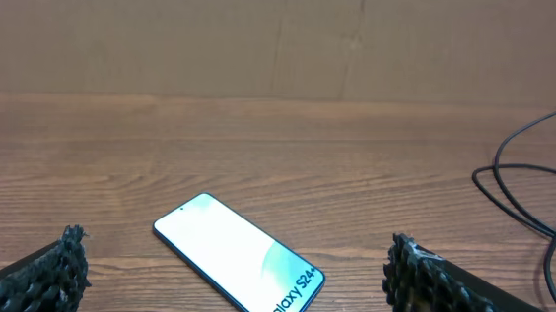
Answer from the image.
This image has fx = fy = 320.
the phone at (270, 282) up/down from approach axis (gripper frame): 0.15 metres down
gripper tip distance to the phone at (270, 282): 0.20 metres
